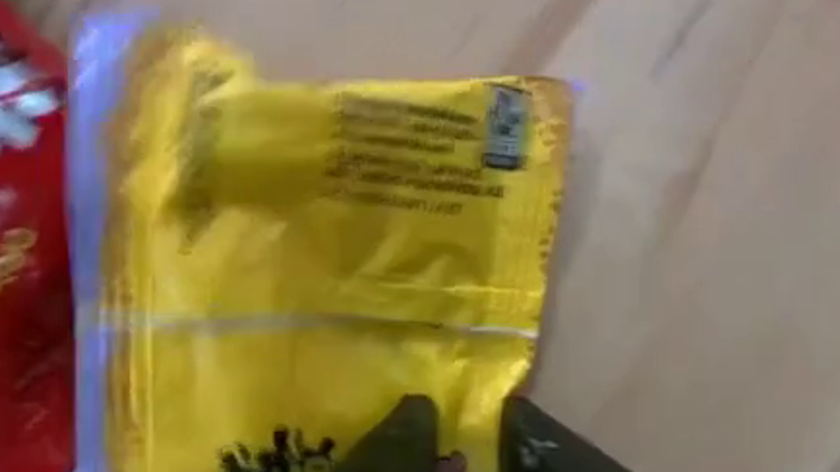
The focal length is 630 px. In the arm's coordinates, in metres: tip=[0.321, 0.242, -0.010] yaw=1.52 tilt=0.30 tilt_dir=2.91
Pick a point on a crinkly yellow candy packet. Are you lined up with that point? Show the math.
Crinkly yellow candy packet: at (316, 287)
Spot straight below the gripper: (470, 429)
Offset right in the picture ≈ -0.025 m
Offset up in the picture ≈ 0.025 m
Picture right, in the arm's axes = (cos(yaw), sin(yaw)) = (cos(1.52), sin(1.52)) = (0.051, 0.999)
Picture up, in the arm's axes = (-sin(yaw), cos(yaw)) = (-0.999, 0.051)
Move = offset right * picture right + offset up * picture up = -0.025 * (0.051, 0.999) + 0.025 * (-0.999, 0.051) = (-0.026, -0.024) m
Target = tip + move = (0.321, 0.242) + (-0.026, -0.024) = (0.295, 0.218) m
Length of the move = sqrt((-0.026)^2 + (-0.024)^2) = 0.035 m
Lined up (within 0.02 m)? 0.035 >= 0.02, so no
